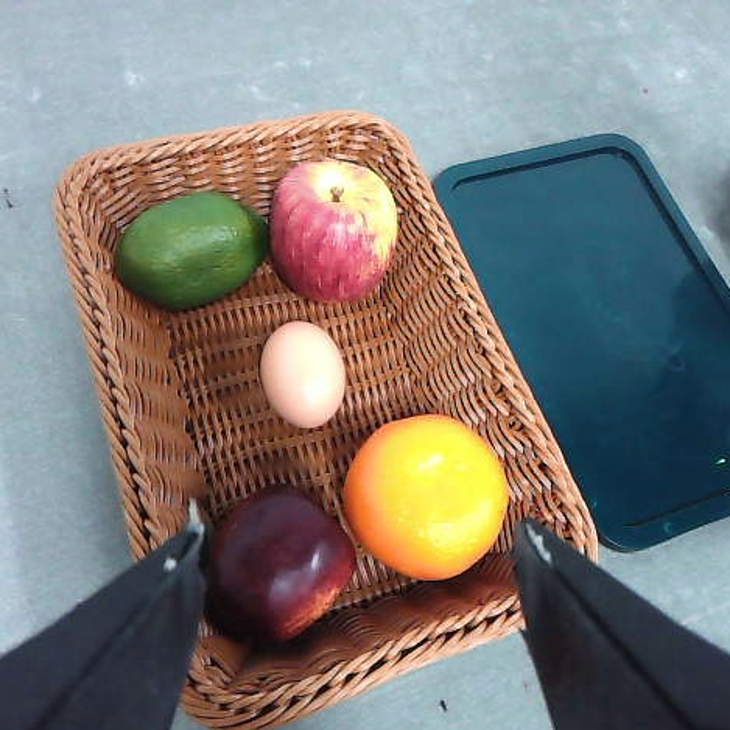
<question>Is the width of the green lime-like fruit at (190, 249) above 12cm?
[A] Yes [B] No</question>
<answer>B</answer>
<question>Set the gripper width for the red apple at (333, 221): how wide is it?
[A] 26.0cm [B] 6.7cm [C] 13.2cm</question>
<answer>B</answer>
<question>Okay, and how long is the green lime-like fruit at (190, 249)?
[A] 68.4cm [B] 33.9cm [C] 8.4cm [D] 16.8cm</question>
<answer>C</answer>
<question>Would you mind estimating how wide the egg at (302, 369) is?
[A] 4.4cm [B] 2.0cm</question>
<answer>A</answer>
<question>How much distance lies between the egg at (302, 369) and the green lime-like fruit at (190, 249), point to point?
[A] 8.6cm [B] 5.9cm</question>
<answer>A</answer>
